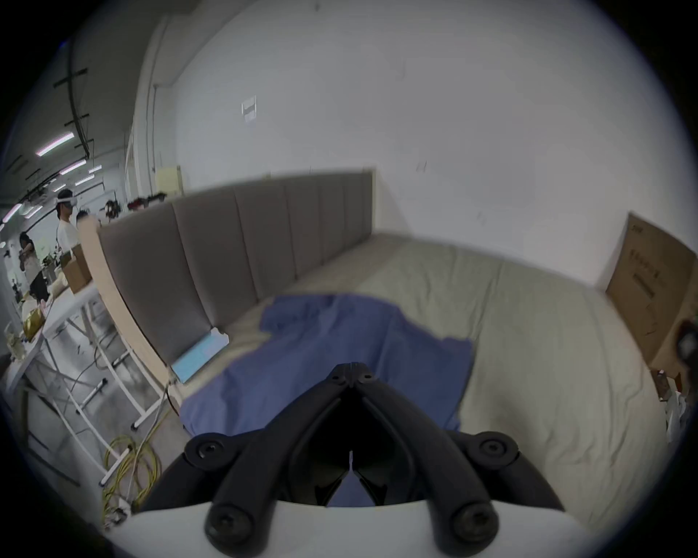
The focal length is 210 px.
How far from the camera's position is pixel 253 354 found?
386 mm

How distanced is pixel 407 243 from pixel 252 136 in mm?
1540

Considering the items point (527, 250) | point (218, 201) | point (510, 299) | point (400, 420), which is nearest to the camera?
point (400, 420)

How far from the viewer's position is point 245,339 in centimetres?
43.0

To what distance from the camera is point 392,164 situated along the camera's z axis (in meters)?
0.971

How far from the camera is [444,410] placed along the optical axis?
28.0cm

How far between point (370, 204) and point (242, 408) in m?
1.013

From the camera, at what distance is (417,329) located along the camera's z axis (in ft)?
1.509

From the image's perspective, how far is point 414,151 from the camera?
2.898ft

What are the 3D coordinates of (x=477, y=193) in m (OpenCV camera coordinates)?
(0.618, -0.420, 0.819)

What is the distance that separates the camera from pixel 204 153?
1.789 meters

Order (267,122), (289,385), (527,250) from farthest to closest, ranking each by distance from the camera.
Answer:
1. (267,122)
2. (527,250)
3. (289,385)

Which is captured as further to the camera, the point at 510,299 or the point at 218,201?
the point at 510,299

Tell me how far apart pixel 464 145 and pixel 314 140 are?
89.3cm

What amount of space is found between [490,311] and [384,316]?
0.324 m

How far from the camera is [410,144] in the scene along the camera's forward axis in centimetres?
87.8

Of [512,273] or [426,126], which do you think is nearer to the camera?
[512,273]

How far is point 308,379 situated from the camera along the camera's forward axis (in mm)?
341

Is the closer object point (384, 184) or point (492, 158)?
point (492, 158)

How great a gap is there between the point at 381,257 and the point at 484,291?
0.417m

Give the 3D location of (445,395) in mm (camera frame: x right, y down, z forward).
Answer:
(171, 205, 307)

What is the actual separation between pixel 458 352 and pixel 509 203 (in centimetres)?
82.4

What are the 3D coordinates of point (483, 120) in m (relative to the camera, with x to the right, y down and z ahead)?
(0.625, -0.741, 0.635)
